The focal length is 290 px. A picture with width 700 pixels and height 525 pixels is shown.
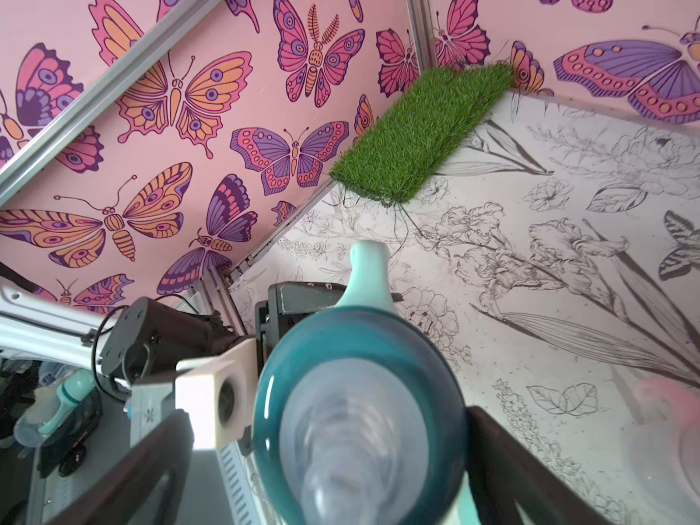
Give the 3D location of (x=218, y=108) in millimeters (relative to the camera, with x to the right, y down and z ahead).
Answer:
(-255, -277, 542)

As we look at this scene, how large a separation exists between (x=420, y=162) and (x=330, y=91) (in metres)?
0.272

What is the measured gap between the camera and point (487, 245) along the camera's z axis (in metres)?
0.492

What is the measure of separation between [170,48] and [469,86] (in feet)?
1.806

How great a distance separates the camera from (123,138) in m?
0.478

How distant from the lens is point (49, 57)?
1.249 feet

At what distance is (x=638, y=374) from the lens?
359 mm

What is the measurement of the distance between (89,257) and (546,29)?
36.58 inches

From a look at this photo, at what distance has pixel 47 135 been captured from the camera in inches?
15.76

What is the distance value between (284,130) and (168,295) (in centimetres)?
47.0

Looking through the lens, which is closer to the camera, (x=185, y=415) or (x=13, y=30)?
(x=185, y=415)

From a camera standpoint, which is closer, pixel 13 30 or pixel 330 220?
pixel 13 30

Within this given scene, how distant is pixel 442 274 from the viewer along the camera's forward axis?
49.6 cm

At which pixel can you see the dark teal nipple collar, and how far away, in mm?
(359,359), 84 mm

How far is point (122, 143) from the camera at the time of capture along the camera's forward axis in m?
0.481

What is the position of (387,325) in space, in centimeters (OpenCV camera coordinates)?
(1.1, 1.7, 9.0)

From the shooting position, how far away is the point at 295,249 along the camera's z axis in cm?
64.8

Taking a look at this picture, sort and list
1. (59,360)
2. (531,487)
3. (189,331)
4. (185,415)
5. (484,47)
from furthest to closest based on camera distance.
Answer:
(484,47)
(59,360)
(189,331)
(185,415)
(531,487)
